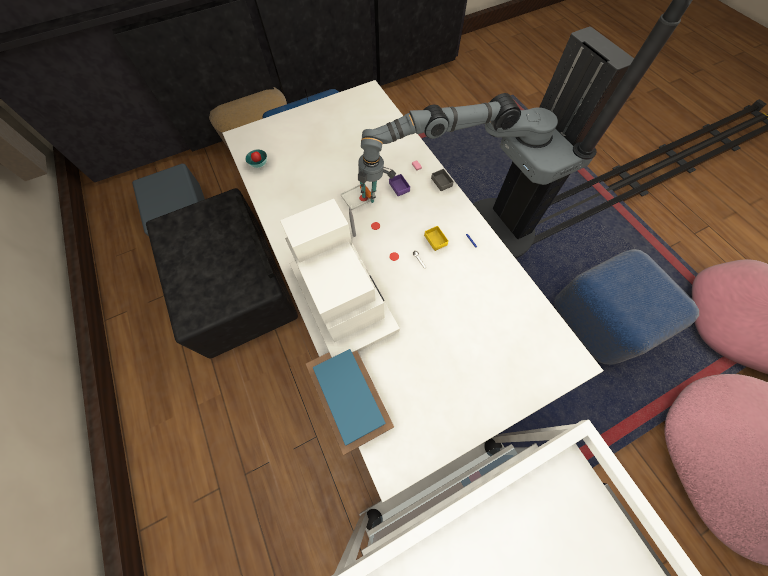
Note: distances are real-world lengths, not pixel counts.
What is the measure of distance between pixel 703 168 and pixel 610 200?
853mm

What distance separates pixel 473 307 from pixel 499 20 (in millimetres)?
3478

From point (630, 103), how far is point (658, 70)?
56.3cm

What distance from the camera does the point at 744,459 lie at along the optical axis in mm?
1533

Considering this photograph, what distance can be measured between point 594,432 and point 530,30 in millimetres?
3830

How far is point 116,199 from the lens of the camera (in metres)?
2.491

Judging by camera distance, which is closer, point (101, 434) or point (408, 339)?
point (408, 339)

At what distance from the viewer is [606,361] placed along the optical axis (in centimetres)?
181.5

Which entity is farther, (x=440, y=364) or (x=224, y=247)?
(x=224, y=247)

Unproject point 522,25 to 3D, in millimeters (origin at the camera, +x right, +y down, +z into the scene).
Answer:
(1353, -2565, 3328)

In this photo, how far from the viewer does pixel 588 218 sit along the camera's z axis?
2.311 m

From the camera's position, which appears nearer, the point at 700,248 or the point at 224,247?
the point at 224,247

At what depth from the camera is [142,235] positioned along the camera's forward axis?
92.57 inches

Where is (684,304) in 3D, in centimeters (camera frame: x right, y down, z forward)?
(146.4, 8.0, 166.0)

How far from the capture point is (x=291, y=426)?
5.939 feet

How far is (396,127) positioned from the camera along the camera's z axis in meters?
1.204

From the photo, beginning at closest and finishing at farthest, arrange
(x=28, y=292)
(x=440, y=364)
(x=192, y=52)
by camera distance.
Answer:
(x=440, y=364), (x=28, y=292), (x=192, y=52)

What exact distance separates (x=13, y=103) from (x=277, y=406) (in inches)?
89.89

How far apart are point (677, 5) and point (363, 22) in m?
2.084

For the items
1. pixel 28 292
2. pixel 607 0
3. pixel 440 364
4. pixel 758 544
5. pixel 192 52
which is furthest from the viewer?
pixel 607 0

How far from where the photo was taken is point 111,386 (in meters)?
1.897

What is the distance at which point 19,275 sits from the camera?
176.8 cm

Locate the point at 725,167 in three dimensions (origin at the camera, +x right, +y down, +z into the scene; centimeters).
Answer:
(252.3, -89.0, 251.6)
